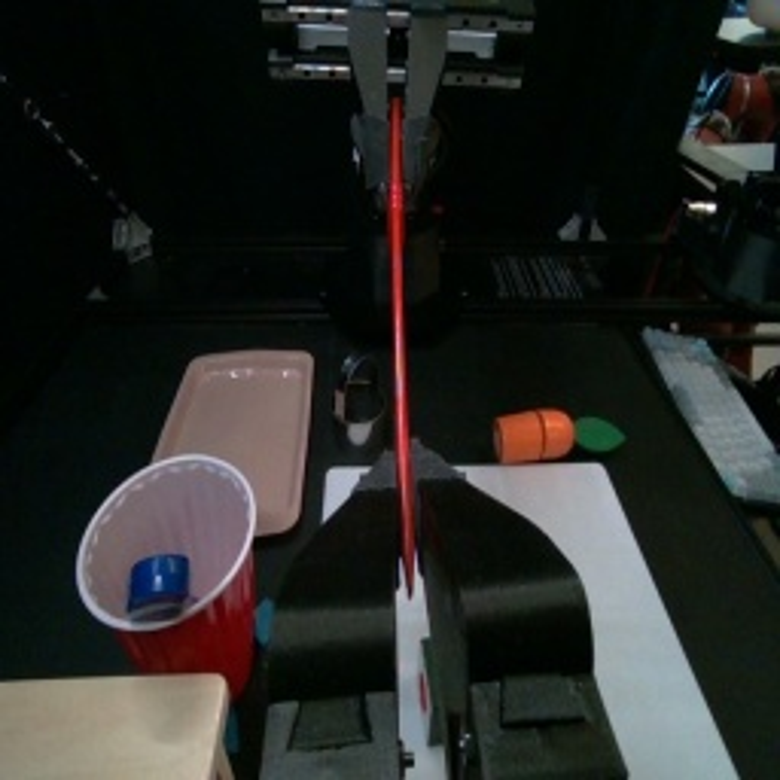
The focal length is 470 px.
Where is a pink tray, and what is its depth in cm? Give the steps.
Position in the image: (245, 412)
Edges: (162, 430), (307, 446)
Apparent size = √((307 − 162)² + (446 − 430)²) = 146 px
Actual size ≈ 14.9 cm
Depth = focal length × actual size ÷ apparent size = 470 × 14.9 ÷ 146 = 48.0 cm
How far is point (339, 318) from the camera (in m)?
0.618
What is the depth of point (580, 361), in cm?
58.1
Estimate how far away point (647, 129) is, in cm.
78.5
